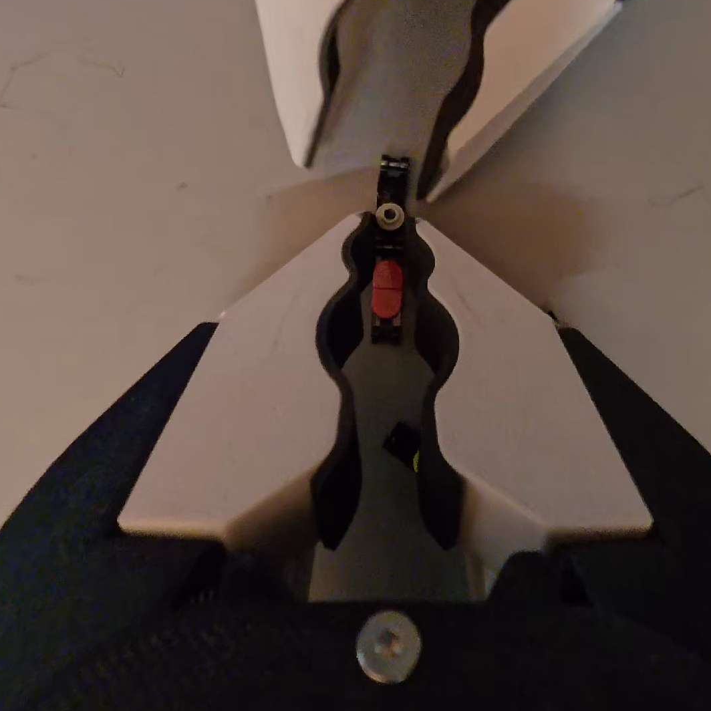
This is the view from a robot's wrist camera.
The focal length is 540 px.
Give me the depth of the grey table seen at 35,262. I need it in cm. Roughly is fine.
16
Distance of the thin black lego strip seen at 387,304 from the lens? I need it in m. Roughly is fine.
0.14
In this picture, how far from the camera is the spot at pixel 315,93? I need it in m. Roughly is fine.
0.11
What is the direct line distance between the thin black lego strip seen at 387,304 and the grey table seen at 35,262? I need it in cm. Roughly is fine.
10
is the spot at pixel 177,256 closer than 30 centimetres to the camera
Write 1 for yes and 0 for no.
1
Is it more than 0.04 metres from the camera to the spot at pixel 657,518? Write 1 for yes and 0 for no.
1
